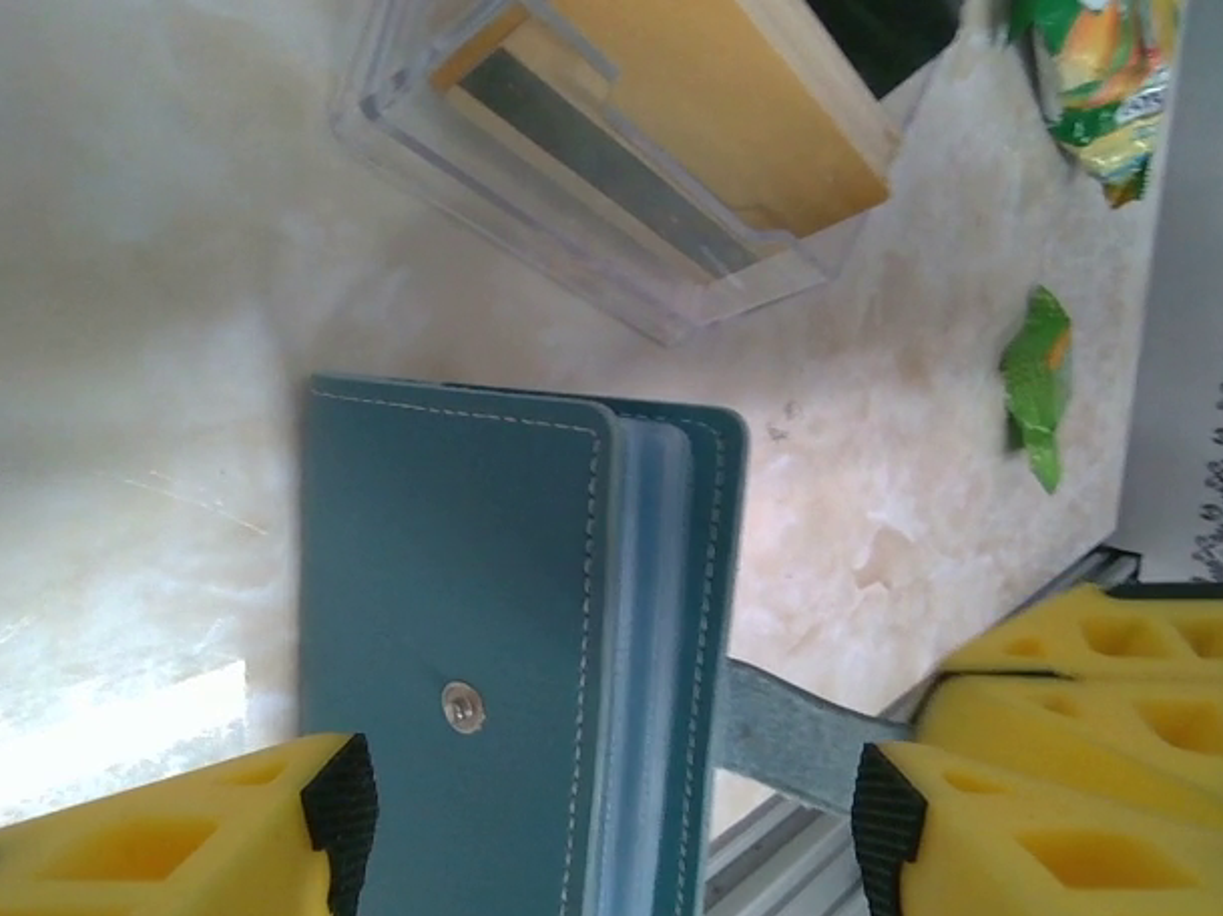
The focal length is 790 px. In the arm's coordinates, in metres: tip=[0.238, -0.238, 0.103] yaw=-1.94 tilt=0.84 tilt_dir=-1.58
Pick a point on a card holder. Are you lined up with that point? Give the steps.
Card holder: at (482, 663)
Going straight down, the gripper lands at: (315, 616)
Error right in the image ~ 0.010 m
Error up in the image ~ -0.001 m
Image right, in the arm's axes = (cos(yaw), sin(yaw)) = (cos(-1.94), sin(-1.94)) = (-0.361, -0.933)
Image up, in the arm's axes = (-sin(yaw), cos(yaw)) = (0.933, -0.361)
Move = error right * image right + error up * image up = 0.010 * (-0.361, -0.933) + (-0.001) * (0.933, -0.361) = (-0.005, -0.009) m
Goal = tip + move = (0.238, -0.238) + (-0.005, -0.009) = (0.233, -0.247) m
Length of the move = sqrt((-0.005)**2 + (-0.009)**2) = 0.010 m
Lined up (within 0.02 m)? 0.010 < 0.02, so yes
